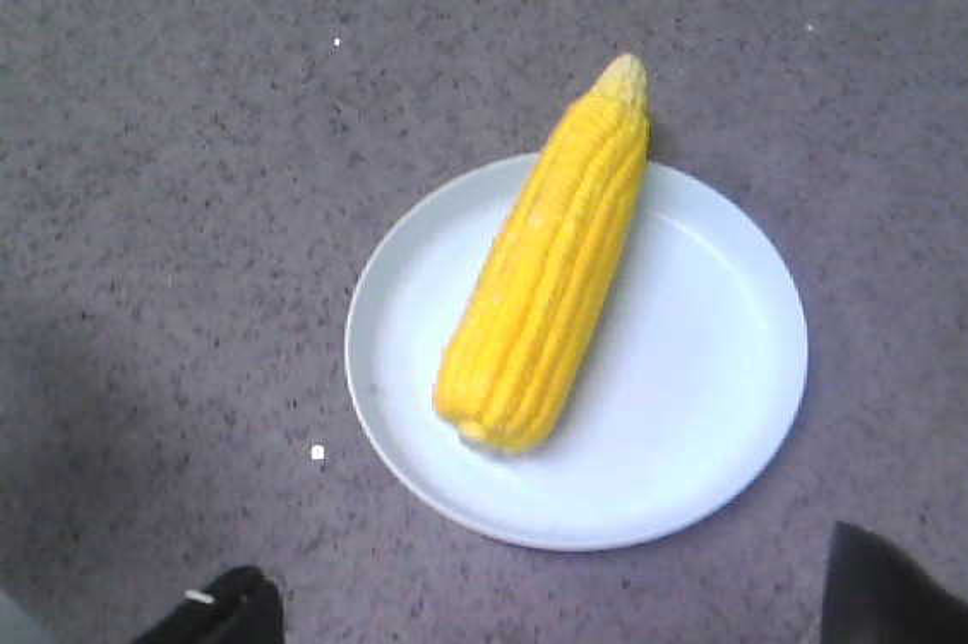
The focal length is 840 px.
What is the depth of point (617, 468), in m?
0.332
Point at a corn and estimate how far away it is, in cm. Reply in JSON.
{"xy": [511, 358], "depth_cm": 30.3}
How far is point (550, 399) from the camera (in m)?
0.312
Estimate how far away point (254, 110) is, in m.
0.414
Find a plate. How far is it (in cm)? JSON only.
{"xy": [682, 403], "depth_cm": 34.5}
